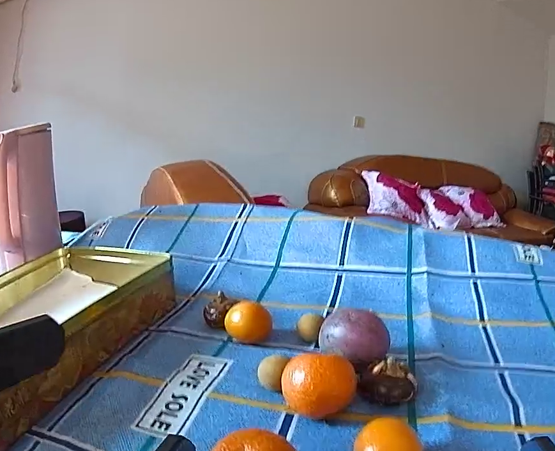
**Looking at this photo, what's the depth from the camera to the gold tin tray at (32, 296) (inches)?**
16.3 inches.

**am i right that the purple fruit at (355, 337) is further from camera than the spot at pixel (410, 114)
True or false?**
False.

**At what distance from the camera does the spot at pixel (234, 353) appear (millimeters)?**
307 millimeters.

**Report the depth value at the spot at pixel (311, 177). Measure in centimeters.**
296.6 centimeters.

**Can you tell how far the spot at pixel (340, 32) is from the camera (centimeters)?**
280.9 centimeters.

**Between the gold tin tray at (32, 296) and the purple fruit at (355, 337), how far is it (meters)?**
0.393 meters.

